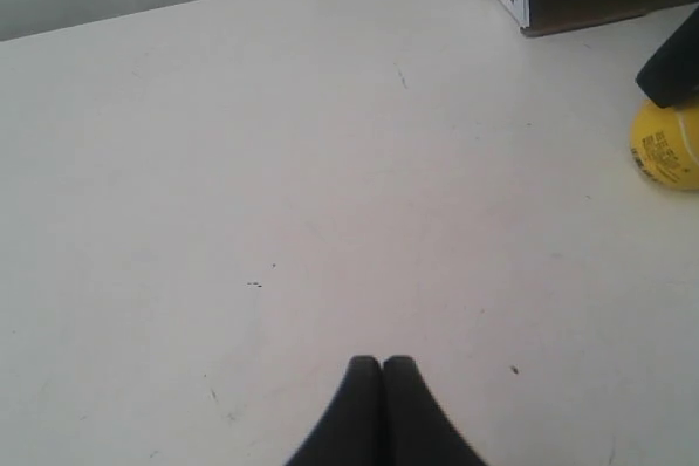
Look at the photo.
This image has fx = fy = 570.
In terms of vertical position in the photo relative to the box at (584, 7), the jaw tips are further down.
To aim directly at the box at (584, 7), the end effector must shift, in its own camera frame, up.
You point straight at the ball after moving 15.4 centimetres right and 2.1 centimetres up.
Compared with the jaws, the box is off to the right.
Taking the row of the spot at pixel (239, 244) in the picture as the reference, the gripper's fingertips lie below it.
